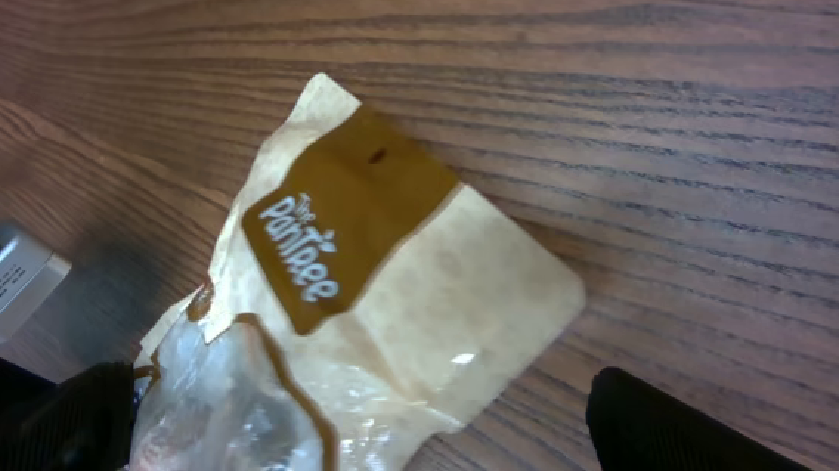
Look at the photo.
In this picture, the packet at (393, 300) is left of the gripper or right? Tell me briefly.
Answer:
The packet at (393, 300) lies to the gripper's right.
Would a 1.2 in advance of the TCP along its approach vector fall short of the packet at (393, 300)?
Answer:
yes
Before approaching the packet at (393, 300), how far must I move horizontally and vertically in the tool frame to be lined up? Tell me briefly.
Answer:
Shift 0.4 in right and 0.8 in down.
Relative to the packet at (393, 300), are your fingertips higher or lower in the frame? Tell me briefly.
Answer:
In the frame, the fingertips appear lower than the packet at (393, 300).
